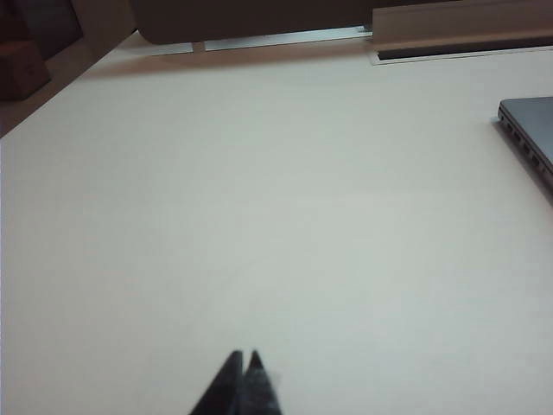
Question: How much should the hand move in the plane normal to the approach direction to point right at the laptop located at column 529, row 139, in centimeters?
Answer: Right 22.4 cm, then down 3.7 cm

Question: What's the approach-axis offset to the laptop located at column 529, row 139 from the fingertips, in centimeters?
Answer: 27.3 cm

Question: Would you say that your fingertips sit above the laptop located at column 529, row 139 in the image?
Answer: No

